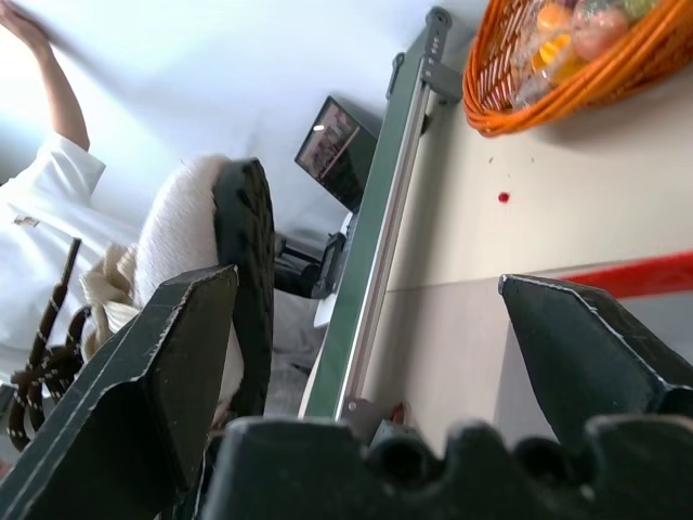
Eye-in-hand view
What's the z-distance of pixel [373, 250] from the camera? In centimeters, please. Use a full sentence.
The camera depth at pixel [373, 250] is 46.9 centimeters.

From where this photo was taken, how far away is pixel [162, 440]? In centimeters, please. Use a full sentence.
In camera coordinates, pixel [162, 440] has a depth of 6.2 centimeters.

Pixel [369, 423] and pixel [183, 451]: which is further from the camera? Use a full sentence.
Of pixel [369, 423] and pixel [183, 451], the one farther from the camera is pixel [369, 423].

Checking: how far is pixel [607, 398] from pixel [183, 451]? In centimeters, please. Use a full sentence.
Pixel [607, 398] and pixel [183, 451] sit about 6.7 centimeters from each other.

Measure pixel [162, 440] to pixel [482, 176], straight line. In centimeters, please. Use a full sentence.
A straight line from pixel [162, 440] to pixel [482, 176] would be 44.3 centimeters long.

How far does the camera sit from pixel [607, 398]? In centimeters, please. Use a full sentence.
The camera is separated from pixel [607, 398] by 6.6 centimeters.

